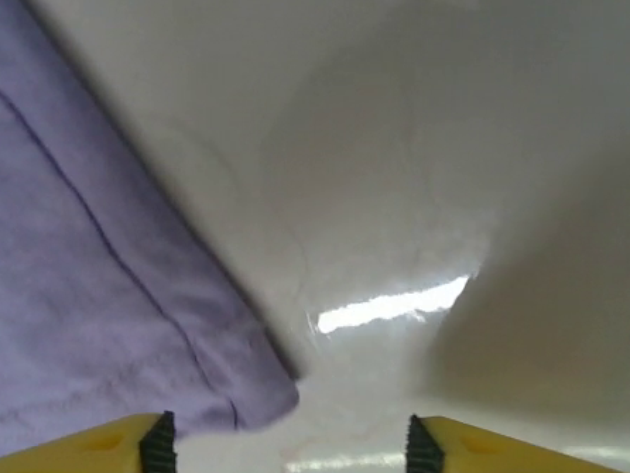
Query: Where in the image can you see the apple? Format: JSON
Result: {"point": null}
Query: Compute the depth of the spot at pixel (165, 163) in camera coordinates. Use metres. Format: JSON
Result: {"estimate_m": 0.090}
Query: Locate the purple cloth with one point. Format: JSON
Result: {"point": [243, 390]}
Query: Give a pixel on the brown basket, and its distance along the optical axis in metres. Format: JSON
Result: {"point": null, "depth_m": null}
Query: Estimate depth: the spot at pixel (478, 266). Use metres. Format: JSON
Result: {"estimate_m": 0.081}
